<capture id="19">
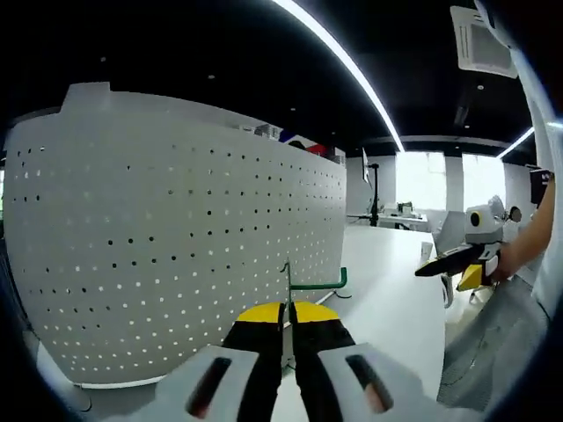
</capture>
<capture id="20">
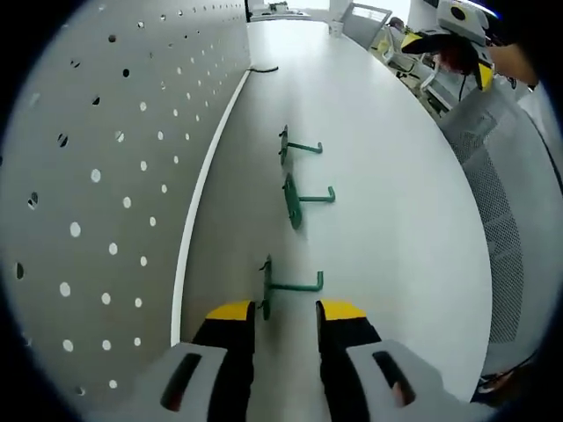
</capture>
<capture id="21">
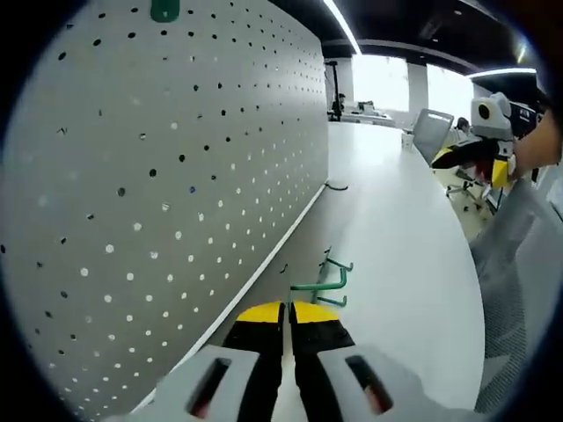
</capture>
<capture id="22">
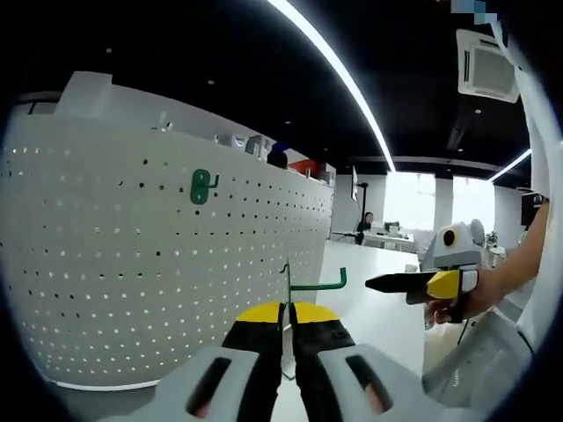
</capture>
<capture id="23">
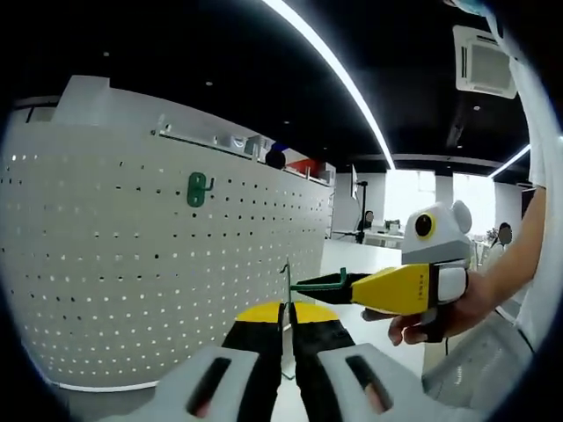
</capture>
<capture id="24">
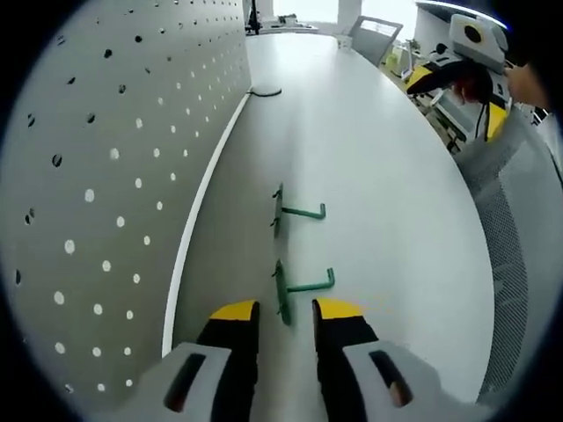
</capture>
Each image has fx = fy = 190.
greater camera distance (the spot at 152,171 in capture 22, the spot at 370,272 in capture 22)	The spot at 370,272 in capture 22
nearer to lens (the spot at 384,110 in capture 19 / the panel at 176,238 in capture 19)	The panel at 176,238 in capture 19
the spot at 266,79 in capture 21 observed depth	17cm
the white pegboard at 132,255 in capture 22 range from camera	15cm
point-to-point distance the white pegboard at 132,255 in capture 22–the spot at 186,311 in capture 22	11cm
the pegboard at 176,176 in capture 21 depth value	12cm
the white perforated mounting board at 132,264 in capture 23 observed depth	16cm
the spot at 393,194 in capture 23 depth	477cm
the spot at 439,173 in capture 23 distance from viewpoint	395cm
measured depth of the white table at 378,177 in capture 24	18cm
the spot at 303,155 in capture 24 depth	20cm
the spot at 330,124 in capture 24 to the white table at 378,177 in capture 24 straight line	10cm
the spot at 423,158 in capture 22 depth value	383cm
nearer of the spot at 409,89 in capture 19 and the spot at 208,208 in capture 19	The spot at 208,208 in capture 19
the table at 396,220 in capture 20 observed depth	15cm
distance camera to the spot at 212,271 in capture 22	24cm
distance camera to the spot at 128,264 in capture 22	15cm
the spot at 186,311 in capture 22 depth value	21cm
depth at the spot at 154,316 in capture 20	9cm
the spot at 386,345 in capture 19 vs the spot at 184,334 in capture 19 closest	The spot at 184,334 in capture 19
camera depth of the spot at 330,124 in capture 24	23cm
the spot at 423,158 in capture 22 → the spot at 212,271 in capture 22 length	554cm
